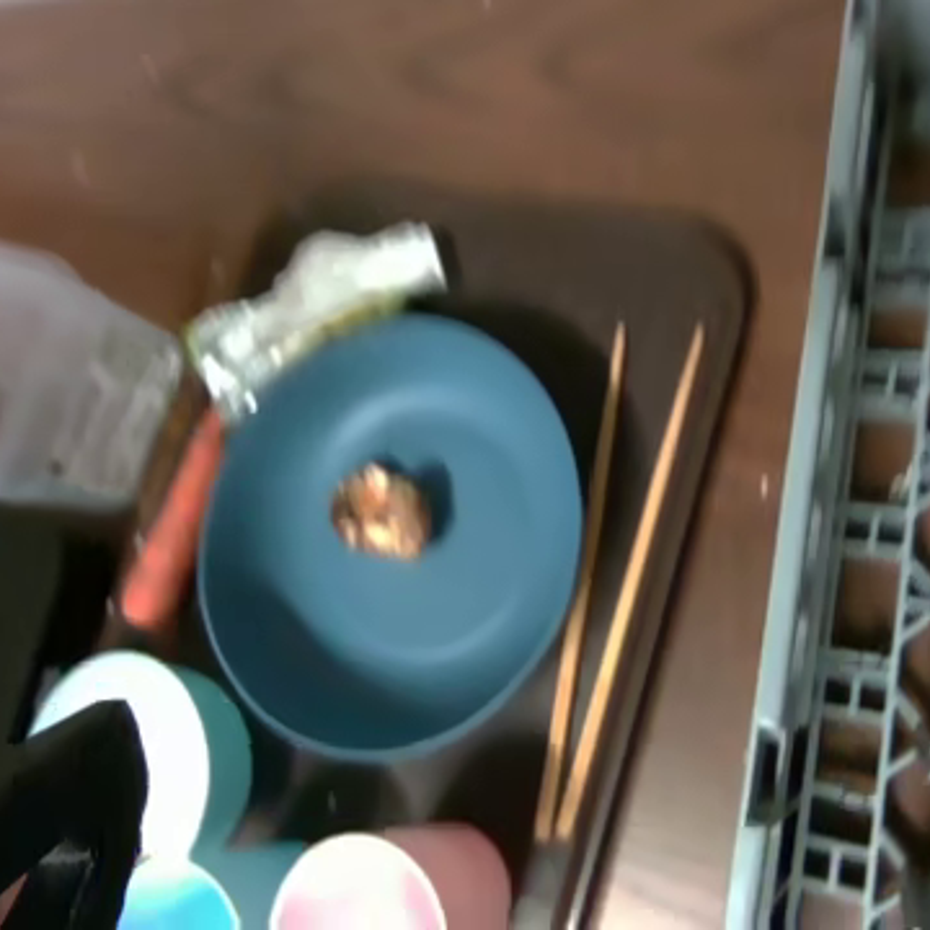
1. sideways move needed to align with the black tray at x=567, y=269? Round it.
1cm left
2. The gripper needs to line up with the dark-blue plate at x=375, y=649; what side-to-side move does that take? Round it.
11cm left
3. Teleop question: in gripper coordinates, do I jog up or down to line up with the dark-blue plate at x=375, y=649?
down
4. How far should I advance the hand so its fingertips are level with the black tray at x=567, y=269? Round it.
37cm
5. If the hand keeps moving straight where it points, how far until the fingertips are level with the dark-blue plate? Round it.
27cm
